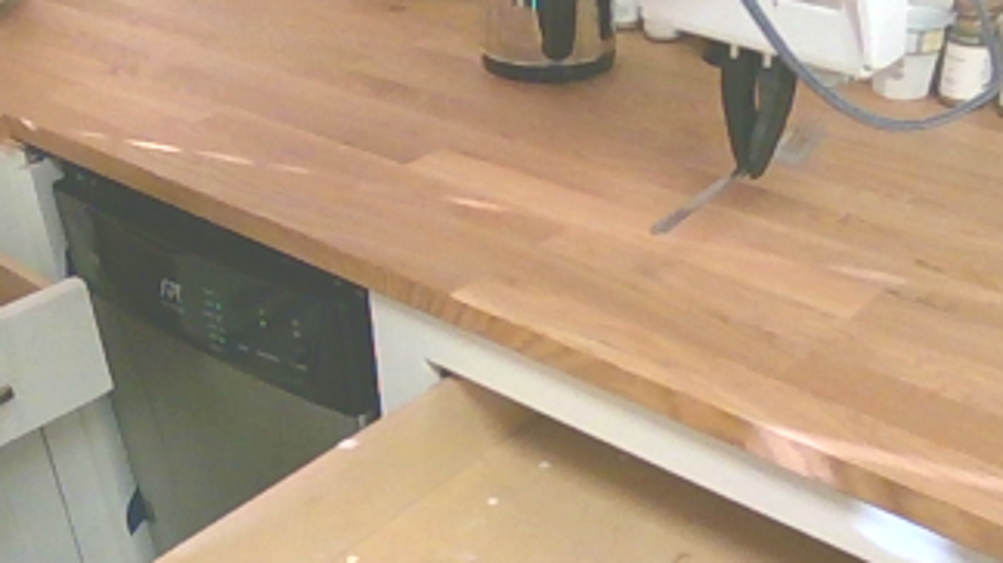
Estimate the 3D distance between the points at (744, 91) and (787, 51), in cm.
5.4
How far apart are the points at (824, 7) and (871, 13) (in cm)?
3.6
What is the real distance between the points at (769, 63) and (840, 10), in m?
0.074
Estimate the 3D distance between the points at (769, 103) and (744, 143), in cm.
4.0
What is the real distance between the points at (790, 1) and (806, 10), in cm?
1.3
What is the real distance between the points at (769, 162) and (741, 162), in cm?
1.9
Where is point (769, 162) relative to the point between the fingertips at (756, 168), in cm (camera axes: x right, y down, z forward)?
0.7, -0.3, -0.9
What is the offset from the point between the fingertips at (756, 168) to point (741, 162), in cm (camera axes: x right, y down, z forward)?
-1.2, -0.3, -0.7
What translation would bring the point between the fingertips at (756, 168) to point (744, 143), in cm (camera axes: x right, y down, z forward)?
-1.2, -1.5, -1.6
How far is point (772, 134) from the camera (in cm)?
84.0
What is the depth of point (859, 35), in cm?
73.8
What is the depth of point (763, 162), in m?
0.851
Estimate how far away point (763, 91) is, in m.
0.819
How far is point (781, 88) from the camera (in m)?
0.816
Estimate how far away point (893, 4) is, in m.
0.727
